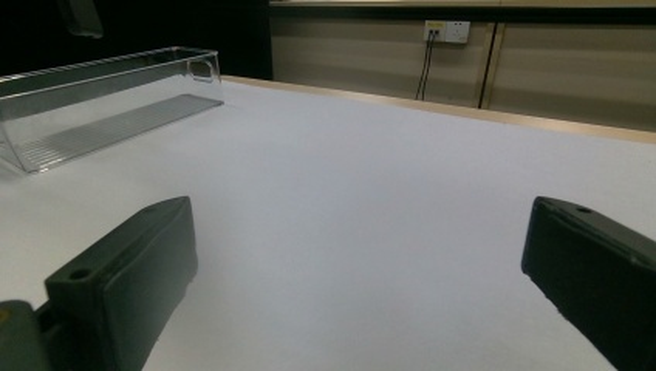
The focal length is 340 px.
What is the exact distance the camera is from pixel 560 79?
1269mm

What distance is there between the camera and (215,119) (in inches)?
17.23

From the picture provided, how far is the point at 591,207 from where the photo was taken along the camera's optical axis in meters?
0.244

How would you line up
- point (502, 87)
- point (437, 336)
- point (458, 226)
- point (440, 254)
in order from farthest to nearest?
1. point (502, 87)
2. point (458, 226)
3. point (440, 254)
4. point (437, 336)

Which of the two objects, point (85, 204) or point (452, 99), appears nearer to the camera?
point (85, 204)

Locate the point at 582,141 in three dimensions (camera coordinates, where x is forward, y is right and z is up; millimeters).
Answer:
(341, 261, 45)

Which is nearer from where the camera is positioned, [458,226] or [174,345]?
[174,345]

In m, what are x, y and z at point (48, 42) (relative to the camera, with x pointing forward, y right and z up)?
(0.755, -0.631, 0.323)

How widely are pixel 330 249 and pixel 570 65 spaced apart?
143.9cm

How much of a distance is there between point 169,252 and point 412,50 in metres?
1.553

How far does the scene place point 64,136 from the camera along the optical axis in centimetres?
33.4

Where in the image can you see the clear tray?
(101, 116)

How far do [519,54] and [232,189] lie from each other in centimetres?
139.9

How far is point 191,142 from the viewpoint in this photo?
14.76 inches

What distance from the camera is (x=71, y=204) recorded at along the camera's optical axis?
10.82 inches

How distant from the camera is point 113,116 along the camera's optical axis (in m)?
0.368

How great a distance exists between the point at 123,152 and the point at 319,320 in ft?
1.002

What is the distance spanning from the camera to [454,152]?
0.331 m
